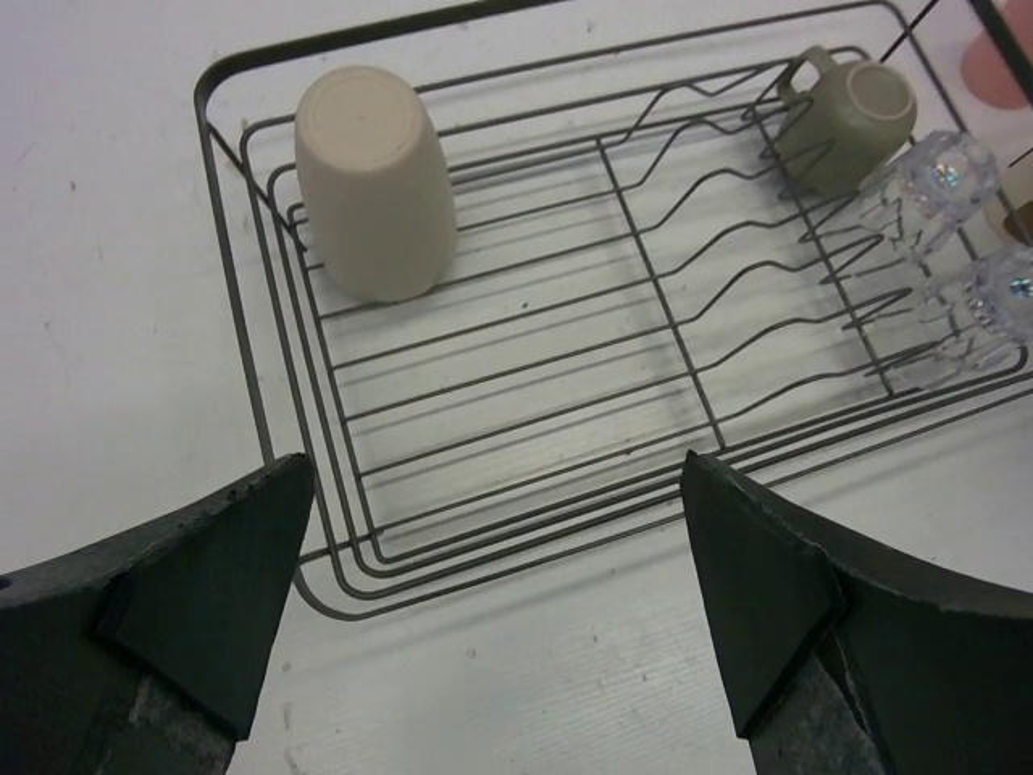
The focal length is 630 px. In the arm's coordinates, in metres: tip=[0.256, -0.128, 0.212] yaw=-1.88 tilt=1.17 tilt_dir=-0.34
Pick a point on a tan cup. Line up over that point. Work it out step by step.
Tan cup: pixel (367, 146)
Where the gripper would land: (479, 559)
Error right in the image ≈ -0.050 m
Error up in the image ≈ 0.152 m
Image right, in the arm's axes = (cos(yaw), sin(yaw)) = (cos(-1.88), sin(-1.88)) = (-0.304, -0.953)
Image up, in the arm's axes = (-sin(yaw), cos(yaw)) = (0.953, -0.304)
Move = error right × image right + error up × image up = -0.050 × (-0.304, -0.953) + 0.152 × (0.953, -0.304) = (0.160, 0.001) m
Target = tip + move = (0.256, -0.128) + (0.160, 0.001) = (0.416, -0.127) m
Distance to move = √(0.160² + 0.001²) = 0.160 m
Already lined up (within 0.02 m)? 0.160 ≥ 0.02, so no
